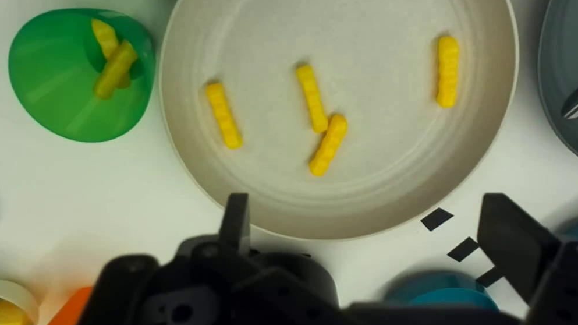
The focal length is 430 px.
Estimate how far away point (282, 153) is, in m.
0.348
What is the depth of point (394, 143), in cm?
34.7
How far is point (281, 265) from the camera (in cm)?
37.9
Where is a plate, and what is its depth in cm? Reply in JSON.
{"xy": [371, 18], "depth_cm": 30.2}
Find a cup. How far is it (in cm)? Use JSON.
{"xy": [59, 91], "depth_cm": 27.3}
